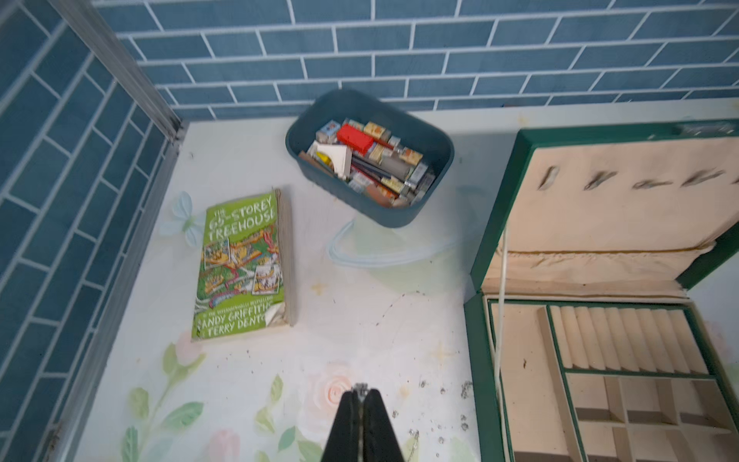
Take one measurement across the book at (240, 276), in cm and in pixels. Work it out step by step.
Physical size ≈ 19.1 cm
Endpoints: (238, 199), (243, 332)
Apparent size = sqrt((243 - 238)^2 + (332 - 199)^2) = 133 px
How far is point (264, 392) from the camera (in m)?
0.326
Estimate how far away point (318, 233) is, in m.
0.411
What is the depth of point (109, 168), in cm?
45.4
